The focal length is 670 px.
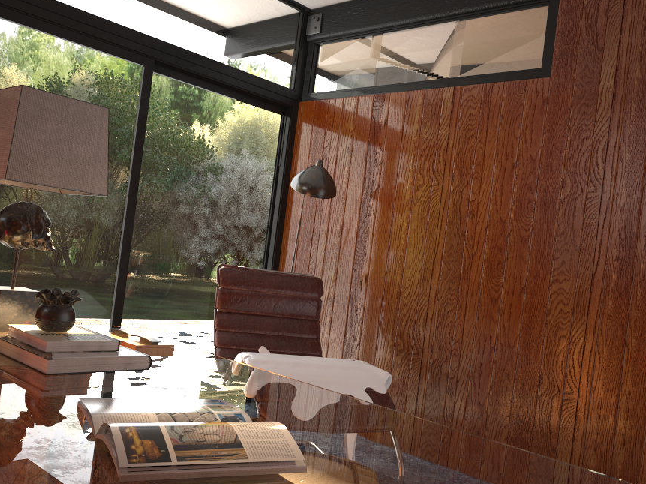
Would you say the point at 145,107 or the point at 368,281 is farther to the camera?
the point at 368,281

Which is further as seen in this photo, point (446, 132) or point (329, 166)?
point (329, 166)

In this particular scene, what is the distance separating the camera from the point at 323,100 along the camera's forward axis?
4.18 m

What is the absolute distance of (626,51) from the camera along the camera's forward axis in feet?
9.67

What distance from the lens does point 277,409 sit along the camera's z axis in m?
1.49

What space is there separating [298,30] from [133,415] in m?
3.52

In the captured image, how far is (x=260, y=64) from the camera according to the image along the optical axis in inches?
161

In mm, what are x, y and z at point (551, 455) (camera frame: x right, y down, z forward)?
(1029, 958, 2989)

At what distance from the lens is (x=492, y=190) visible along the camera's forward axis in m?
3.32

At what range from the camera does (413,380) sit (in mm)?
3524

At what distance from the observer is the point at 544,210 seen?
313 centimetres

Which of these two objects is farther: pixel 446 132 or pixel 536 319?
pixel 446 132

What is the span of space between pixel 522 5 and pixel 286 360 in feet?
6.93

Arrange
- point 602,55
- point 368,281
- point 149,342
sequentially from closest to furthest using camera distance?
1. point 149,342
2. point 602,55
3. point 368,281

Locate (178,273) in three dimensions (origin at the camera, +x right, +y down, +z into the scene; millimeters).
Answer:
(-830, 181, 3810)

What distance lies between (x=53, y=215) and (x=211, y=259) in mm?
1020

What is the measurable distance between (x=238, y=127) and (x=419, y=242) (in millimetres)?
1328

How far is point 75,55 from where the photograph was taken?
127 inches

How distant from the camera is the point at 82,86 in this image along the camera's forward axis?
10.7ft

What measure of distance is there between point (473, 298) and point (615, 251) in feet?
2.37

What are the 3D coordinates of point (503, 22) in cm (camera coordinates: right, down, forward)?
(92, -112, 342)

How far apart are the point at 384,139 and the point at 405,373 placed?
52.0 inches

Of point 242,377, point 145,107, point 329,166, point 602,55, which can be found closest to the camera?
point 242,377
